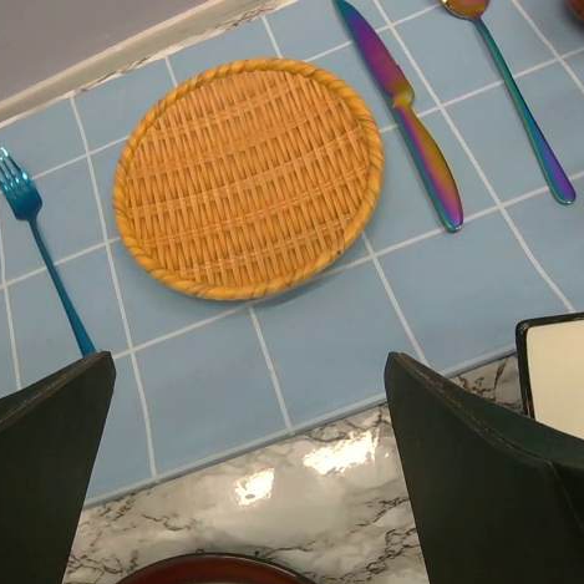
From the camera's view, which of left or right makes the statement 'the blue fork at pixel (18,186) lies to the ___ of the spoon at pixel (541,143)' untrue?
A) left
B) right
B)
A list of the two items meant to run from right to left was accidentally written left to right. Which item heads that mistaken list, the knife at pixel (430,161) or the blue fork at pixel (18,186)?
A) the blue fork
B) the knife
A)
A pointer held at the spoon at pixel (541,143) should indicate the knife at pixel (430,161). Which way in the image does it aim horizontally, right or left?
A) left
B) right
A)
